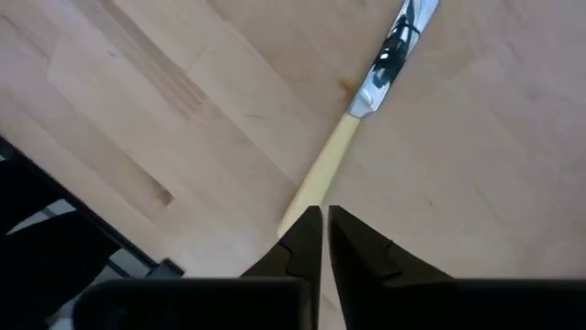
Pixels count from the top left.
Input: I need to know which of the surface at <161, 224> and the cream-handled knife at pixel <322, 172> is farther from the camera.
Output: Looks like the surface at <161, 224>.
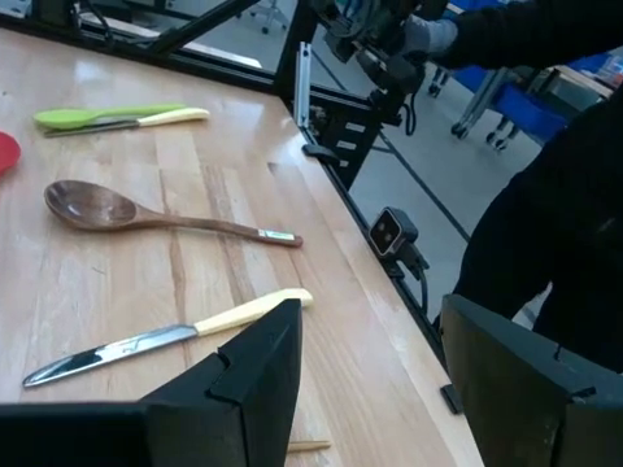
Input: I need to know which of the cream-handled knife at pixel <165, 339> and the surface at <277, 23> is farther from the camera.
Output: Looks like the surface at <277, 23>.
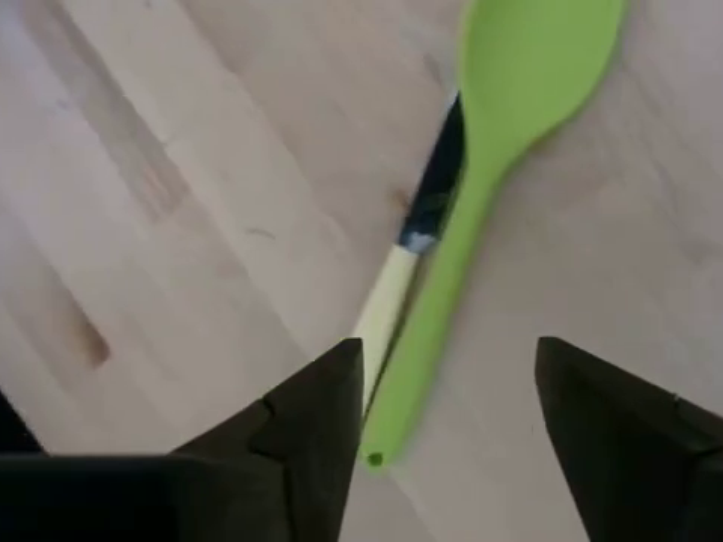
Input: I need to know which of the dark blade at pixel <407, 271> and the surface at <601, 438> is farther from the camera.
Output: Looks like the dark blade at pixel <407, 271>.
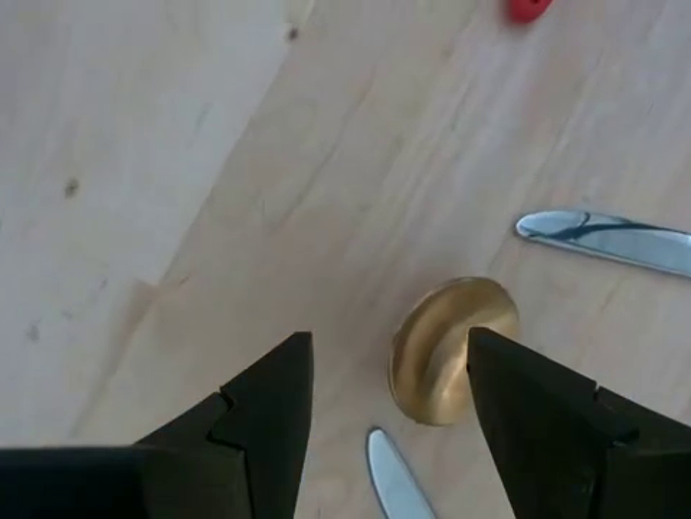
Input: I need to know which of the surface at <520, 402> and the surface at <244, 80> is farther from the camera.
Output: Looks like the surface at <244, 80>.
